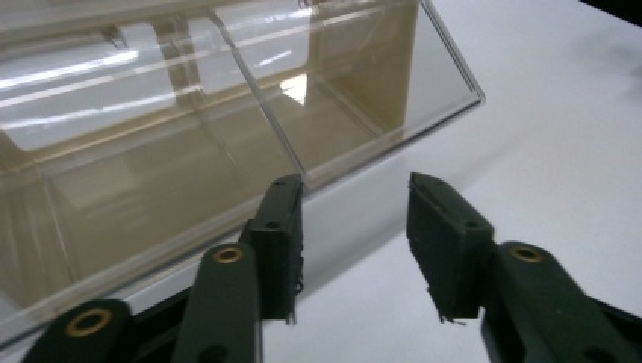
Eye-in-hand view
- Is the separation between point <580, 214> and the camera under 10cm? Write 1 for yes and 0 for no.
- 0
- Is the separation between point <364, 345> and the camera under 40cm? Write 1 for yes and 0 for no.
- 1
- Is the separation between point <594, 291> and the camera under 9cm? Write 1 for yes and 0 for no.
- 0
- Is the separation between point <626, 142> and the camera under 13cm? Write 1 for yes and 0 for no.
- 0
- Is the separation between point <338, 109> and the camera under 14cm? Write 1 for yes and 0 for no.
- 0
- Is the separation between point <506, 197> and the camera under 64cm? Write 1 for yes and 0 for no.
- 1
